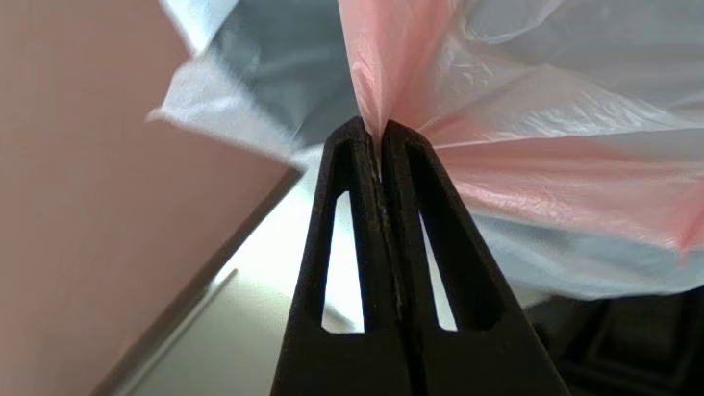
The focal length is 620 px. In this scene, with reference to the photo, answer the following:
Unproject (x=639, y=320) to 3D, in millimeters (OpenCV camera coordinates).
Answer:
(249, 106, 550)

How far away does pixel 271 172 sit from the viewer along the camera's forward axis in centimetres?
88.0

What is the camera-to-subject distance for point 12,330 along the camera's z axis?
697 mm

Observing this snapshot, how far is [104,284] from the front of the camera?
0.75 meters

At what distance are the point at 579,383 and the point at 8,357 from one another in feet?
2.00

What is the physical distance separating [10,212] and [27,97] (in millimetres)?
131

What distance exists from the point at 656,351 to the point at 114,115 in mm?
625

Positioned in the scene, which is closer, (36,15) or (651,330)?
(651,330)

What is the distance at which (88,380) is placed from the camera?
764 millimetres

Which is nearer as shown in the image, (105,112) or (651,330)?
(651,330)

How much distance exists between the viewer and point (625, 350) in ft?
1.78

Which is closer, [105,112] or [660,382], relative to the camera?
[660,382]

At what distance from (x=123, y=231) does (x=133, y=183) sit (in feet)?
0.20

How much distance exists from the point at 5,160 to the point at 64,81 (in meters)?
0.11

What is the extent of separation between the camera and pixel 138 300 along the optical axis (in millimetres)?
786

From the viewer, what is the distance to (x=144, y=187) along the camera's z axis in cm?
76.8

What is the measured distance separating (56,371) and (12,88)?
0.34 meters

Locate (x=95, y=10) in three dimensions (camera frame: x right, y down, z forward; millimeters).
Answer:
(-306, -224, 707)

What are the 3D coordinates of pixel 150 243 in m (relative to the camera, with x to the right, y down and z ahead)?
(-0.260, 0.058, 0.783)

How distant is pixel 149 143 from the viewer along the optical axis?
30.10 inches

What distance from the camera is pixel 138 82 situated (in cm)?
74.7
